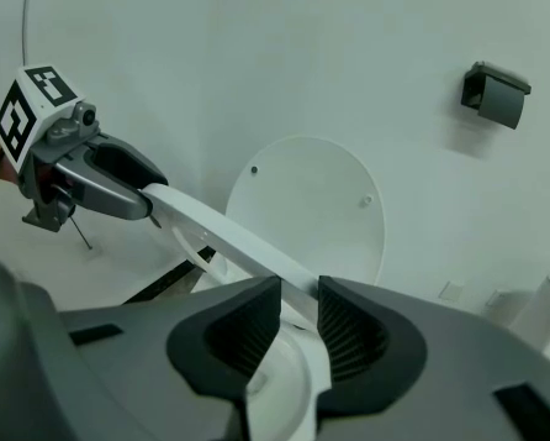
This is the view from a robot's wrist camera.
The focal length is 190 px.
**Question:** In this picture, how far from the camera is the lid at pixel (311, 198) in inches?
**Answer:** 14.4in.

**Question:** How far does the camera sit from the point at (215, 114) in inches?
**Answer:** 29.6in.

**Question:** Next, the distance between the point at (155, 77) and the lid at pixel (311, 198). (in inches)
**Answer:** 29.4in.

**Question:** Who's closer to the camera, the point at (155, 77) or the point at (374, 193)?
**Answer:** The point at (374, 193).

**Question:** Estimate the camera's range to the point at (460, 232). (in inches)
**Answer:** 17.8in.

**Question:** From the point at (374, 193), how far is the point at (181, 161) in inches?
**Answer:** 32.5in.

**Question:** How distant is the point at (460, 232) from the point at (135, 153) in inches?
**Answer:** 33.4in.

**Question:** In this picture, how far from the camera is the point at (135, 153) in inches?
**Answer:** 8.0in.

